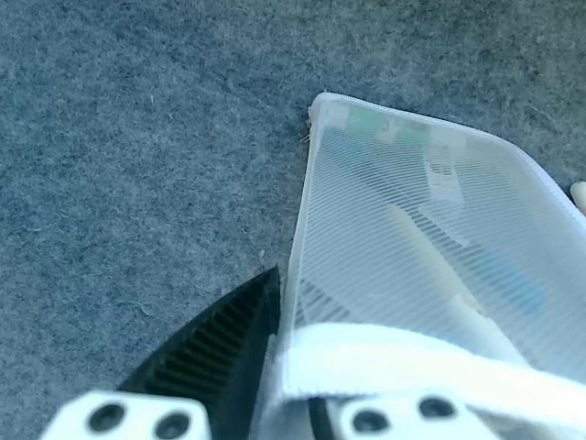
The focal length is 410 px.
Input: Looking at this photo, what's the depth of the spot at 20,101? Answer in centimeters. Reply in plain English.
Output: The camera sees the spot at 20,101 at a depth of 24.2 centimeters.
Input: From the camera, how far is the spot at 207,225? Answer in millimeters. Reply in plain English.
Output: The distance between the lens and the spot at 207,225 is 249 millimeters.
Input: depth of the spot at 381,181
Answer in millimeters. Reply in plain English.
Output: The spot at 381,181 has a depth from the camera of 240 millimeters.
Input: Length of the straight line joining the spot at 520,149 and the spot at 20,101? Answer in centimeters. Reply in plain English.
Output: Measured in 3D, the distance from the spot at 520,149 to the spot at 20,101 is 30.0 centimeters.
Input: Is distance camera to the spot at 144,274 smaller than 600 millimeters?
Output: yes
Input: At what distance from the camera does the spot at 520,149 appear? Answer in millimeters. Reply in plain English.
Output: The spot at 520,149 sits 255 millimeters from the camera.
